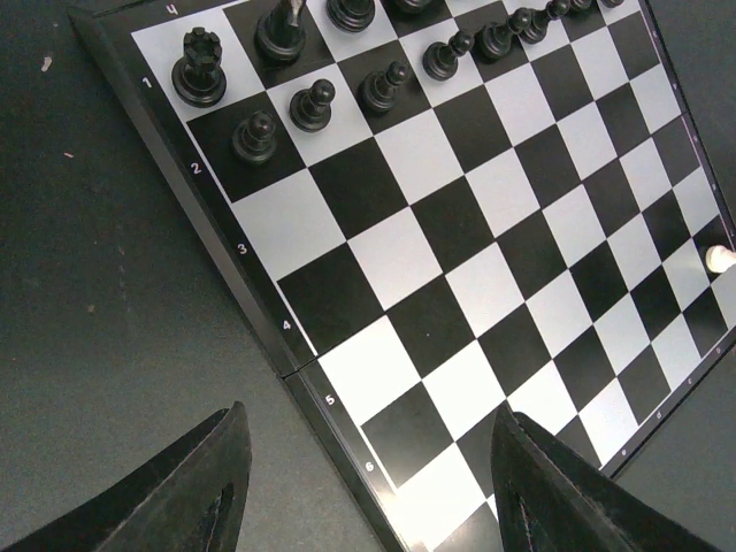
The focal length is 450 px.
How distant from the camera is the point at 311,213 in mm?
170

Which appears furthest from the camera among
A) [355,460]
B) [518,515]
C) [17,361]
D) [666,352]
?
[666,352]

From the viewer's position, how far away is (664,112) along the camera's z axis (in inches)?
9.99

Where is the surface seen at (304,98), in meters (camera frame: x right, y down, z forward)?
(-0.023, -0.064, 0.161)

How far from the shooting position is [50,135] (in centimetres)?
15.1

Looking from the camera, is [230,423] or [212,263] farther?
[212,263]

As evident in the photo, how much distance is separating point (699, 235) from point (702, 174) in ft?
0.122

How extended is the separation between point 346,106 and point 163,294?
100mm

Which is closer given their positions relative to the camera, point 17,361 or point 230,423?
point 230,423

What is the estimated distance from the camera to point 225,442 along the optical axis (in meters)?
0.081

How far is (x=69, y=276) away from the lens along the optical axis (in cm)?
15.1

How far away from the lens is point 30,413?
0.477ft

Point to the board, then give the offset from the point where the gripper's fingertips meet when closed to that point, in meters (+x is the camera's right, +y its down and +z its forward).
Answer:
(460, 265), offset (0.038, -0.039, 0.099)

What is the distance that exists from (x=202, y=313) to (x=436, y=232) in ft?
0.323

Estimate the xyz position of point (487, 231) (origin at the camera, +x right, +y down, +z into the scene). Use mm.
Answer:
(52, -21, 201)

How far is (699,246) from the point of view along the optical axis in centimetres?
26.1

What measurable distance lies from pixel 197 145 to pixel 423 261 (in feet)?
0.317

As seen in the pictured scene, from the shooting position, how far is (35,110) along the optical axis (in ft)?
0.491
